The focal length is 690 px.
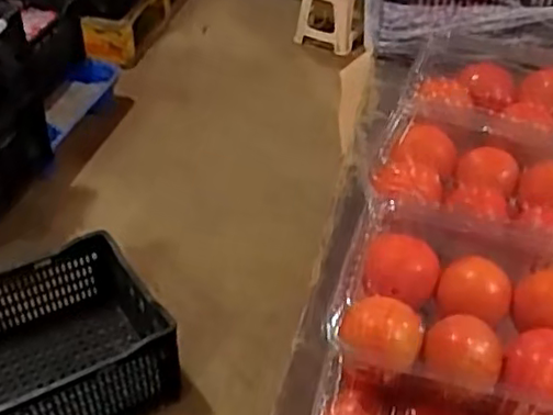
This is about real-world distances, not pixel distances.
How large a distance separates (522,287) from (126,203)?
1.58m

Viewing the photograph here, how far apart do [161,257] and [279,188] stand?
0.42m

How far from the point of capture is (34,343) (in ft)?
5.15

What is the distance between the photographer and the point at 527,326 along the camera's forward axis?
490 mm

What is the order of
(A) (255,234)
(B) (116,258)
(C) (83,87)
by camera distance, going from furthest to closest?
(C) (83,87), (A) (255,234), (B) (116,258)

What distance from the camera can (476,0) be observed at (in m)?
1.14

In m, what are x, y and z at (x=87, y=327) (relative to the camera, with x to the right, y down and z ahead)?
(-0.414, 0.269, 1.570)

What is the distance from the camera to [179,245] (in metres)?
1.89

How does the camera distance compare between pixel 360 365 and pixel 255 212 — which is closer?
pixel 360 365

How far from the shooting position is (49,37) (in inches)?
84.64

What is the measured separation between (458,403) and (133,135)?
178.0 cm

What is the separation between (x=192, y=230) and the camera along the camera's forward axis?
192.9cm

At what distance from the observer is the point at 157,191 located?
2019mm

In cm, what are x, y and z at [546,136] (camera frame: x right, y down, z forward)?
(25.6, -6.7, 62.9)

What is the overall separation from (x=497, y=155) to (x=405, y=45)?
1.938 feet

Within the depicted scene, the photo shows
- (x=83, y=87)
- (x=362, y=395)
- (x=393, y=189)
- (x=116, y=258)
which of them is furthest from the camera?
(x=83, y=87)

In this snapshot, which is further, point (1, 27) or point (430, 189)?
point (1, 27)

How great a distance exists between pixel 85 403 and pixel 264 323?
499mm

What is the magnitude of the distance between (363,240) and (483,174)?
0.19 metres

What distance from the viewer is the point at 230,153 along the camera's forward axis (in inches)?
83.90

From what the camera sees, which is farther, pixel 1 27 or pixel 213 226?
pixel 213 226

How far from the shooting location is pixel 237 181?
2.07 meters

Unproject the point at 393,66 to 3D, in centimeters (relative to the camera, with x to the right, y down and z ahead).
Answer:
(20.6, -24.6, 119.9)
